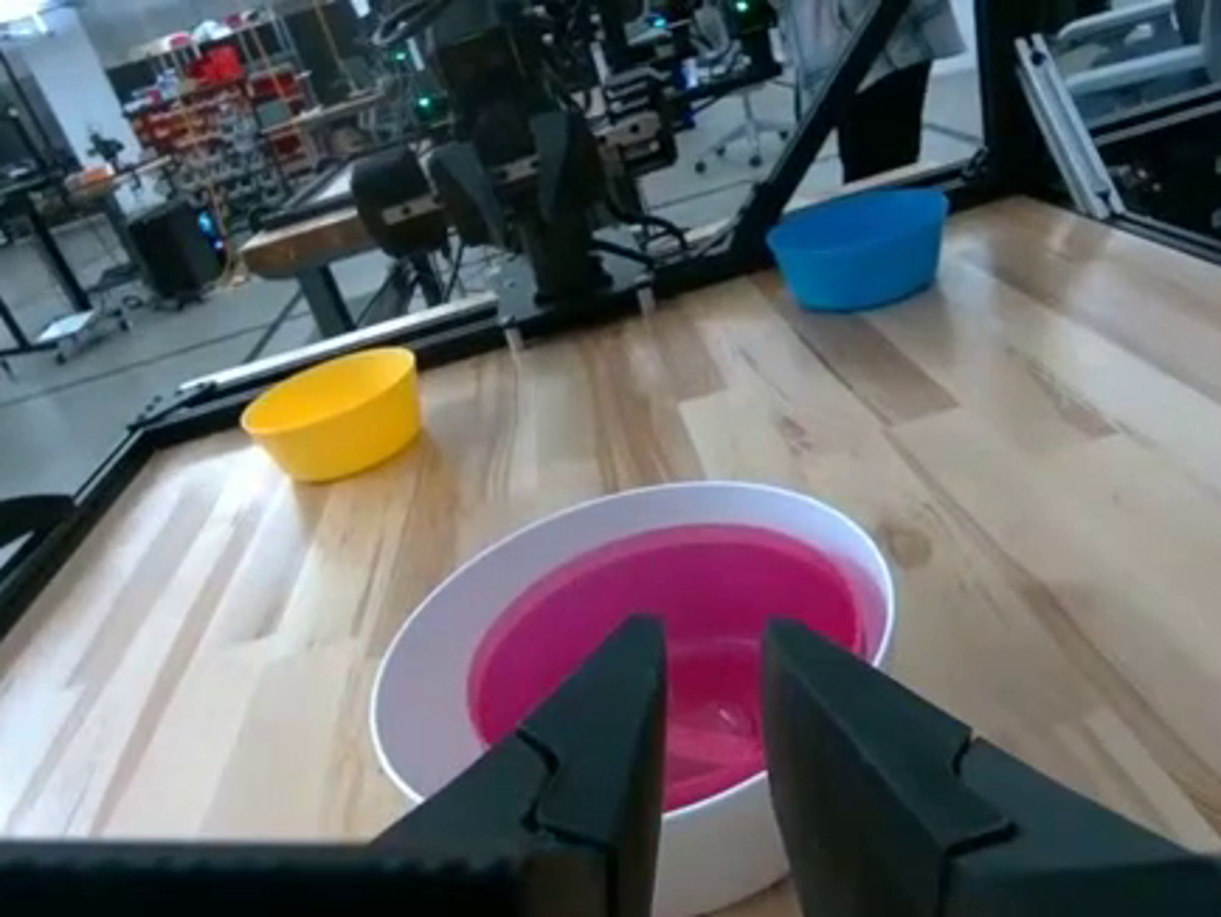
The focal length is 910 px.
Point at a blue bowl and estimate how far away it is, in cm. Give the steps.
Location: (862, 257)
Edge pixels: (781, 265), (942, 238)
Size in pixels = sqrt((942 - 781)**2 + (265 - 238)**2) = 163 px
Actual size ~ 10.1 cm
Distance from the camera = focal length * actual size / size in pixels = 910 * 10.1 / 163 = 56.4 cm
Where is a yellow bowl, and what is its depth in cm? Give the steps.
Location: (336, 417)
Edge pixels: (260, 444), (417, 391)
Size in pixels = sqrt((417 - 260)**2 + (444 - 391)**2) = 166 px
Actual size ~ 10.1 cm
Distance from the camera = focal length * actual size / size in pixels = 910 * 10.1 / 166 = 55.4 cm
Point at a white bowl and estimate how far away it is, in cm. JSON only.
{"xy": [724, 862], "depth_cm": 22.5}
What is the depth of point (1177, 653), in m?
0.279
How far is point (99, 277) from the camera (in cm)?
373.9
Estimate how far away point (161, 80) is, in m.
3.439
